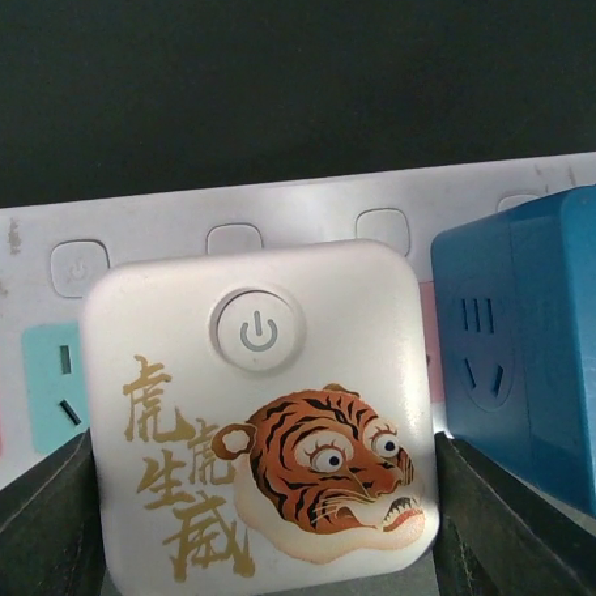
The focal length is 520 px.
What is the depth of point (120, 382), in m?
0.084
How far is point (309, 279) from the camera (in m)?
0.087
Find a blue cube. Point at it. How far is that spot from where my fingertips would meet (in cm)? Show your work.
Where the fingertips would meet: pixel (272, 464), depth: about 9.6 cm
Blue cube: pixel (562, 286), depth: about 8.7 cm
Ahead = object depth - fingertip depth = 8.7 - 9.6 = -0.9 cm
Right of the fingertips: about 5.0 cm
Down from the fingertips: about -3.3 cm
Straight-line distance = sqrt(ahead^2 + right^2 + down^2) = sqrt((-0.9)^2 + 5.0^2 + (-3.3)^2) = 6.1 cm
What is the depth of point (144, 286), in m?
0.085
